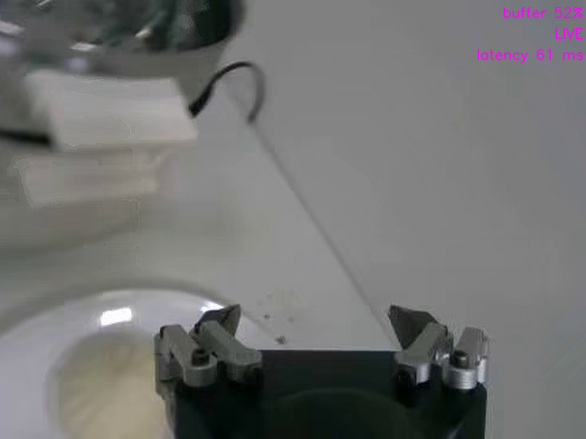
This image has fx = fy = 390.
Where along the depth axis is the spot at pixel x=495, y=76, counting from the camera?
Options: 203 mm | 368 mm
368 mm
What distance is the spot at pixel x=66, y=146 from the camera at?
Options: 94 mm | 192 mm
192 mm
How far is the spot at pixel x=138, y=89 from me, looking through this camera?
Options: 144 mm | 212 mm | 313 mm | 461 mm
212 mm
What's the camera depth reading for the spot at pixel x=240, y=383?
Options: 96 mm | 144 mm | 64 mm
144 mm
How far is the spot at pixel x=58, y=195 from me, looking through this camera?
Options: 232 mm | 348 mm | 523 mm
232 mm
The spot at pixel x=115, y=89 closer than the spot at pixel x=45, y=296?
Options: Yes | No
Yes
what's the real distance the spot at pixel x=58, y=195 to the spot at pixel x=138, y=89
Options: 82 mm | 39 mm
82 mm
